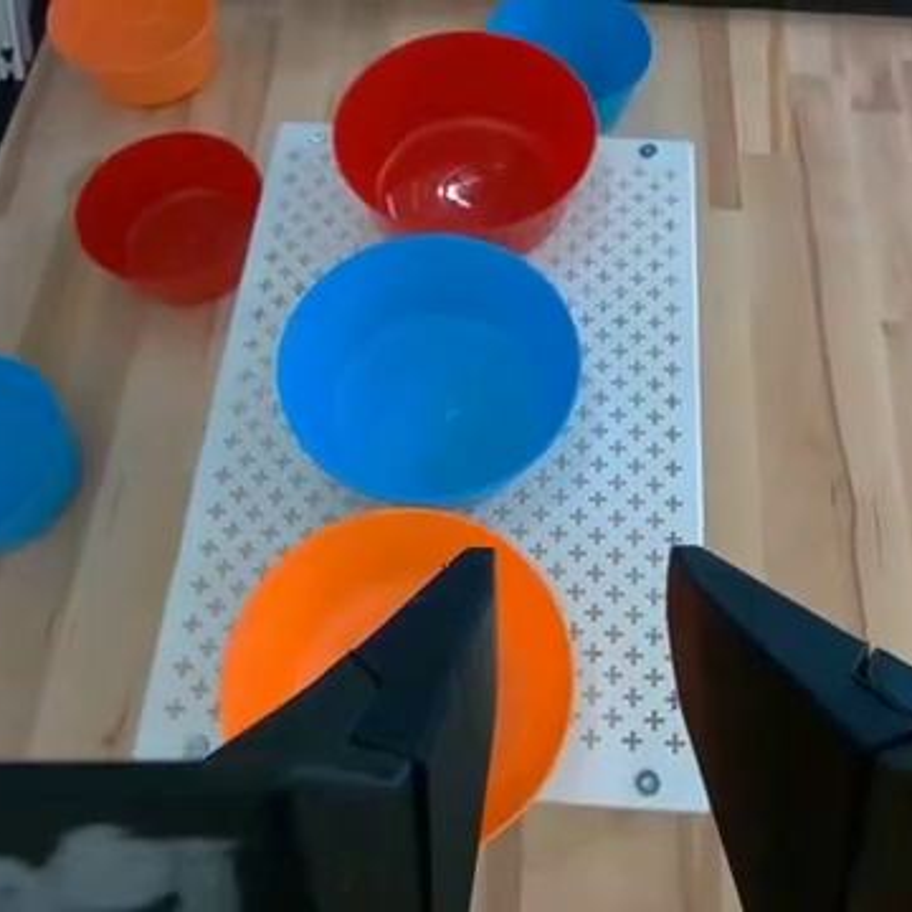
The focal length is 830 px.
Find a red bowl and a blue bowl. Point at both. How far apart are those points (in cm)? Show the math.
Red bowl: at (467, 125), depth ≈ 41.9 cm
Blue bowl: at (429, 345), depth ≈ 36.5 cm
Difference across the image ≈ 12.0 cm
Depth difference = 41.9 − 36.5 = 5.4 cm
Straight-line distance = √(difference across the image² + depth difference²) = √(12.0² + 5.4²) = 13.2 cm
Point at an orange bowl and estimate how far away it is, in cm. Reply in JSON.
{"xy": [355, 571], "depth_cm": 30.5}
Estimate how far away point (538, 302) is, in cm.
34.8
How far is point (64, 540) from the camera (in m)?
0.479
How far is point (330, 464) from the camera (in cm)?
31.3
